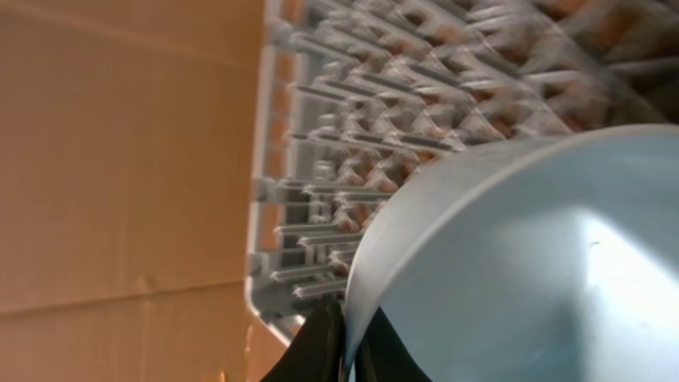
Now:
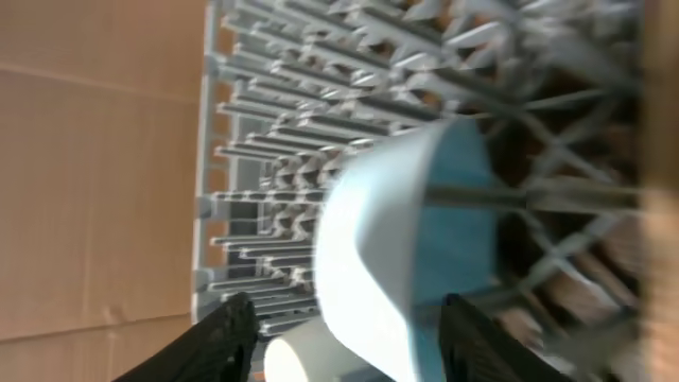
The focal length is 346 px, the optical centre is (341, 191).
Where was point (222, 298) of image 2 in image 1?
[275, 283]
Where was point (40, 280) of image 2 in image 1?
[77, 249]
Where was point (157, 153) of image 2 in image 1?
[194, 119]
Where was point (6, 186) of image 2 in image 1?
[40, 149]
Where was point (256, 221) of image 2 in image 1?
[308, 205]
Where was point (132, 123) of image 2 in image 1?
[169, 85]
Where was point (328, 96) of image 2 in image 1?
[424, 91]
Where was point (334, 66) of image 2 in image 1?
[440, 62]
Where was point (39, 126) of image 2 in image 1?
[73, 84]
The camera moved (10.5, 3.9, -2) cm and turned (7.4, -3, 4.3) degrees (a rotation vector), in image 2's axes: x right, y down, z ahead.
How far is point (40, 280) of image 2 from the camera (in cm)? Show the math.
Match in image 1: (77, 249)
Lens distortion: small
Without the rotation = (77, 249) rotated by (-7.4, 3, -4.3) degrees = (103, 312)
Shift in x = 103 - 40 = 63 px
Pixels from centre = 103 - 341 = -238 px
Depth = (focal length · move right - pixels from centre · move ahead) / shift = (346 · 10.5 - (-238) · (-2)) / 63 = (3633 - 476) / 63 = 3157 / 63 = 50.1 cm
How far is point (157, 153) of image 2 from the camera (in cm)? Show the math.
Match in image 1: (194, 119)
Lens distortion: small
Without the rotation = (194, 119) rotated by (-7.4, 3, -4.3) degrees = (214, 176)
Shift in x = 214 - 157 = 57 px
Pixels from centre = 214 - 341 = -127 px
Depth = (focal length · move right - pixels from centre · move ahead) / shift = (346 · 10.5 - (-127) · (-2)) / 57 = (3633 - 254) / 57 = 3379 / 57 = 59.3 cm
